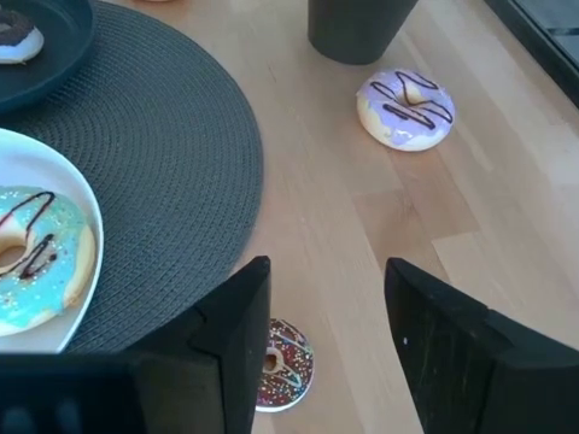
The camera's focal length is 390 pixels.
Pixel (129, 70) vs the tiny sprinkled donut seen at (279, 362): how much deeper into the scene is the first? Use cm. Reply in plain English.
Estimated 12 cm.
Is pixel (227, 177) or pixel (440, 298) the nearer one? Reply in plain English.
Pixel (440, 298) is closer.
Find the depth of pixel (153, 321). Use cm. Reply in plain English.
Looks like 23 cm.
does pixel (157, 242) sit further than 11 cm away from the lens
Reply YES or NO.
YES
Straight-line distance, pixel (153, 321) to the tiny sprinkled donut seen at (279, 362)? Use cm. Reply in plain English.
About 8 cm apart.
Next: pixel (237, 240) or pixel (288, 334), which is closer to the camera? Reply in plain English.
The closer one is pixel (288, 334).
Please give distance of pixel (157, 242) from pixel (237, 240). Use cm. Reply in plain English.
Approximately 5 cm.
